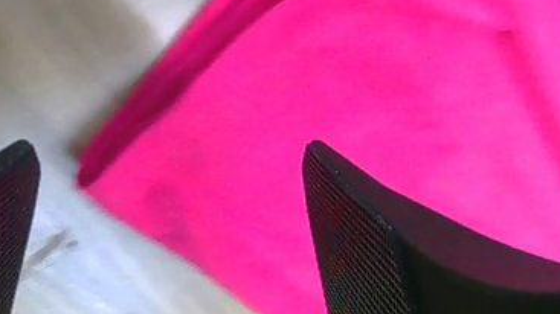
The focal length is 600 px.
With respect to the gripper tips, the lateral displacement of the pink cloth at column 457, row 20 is 113 millimetres to the right.
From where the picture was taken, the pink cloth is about 241 millimetres away.
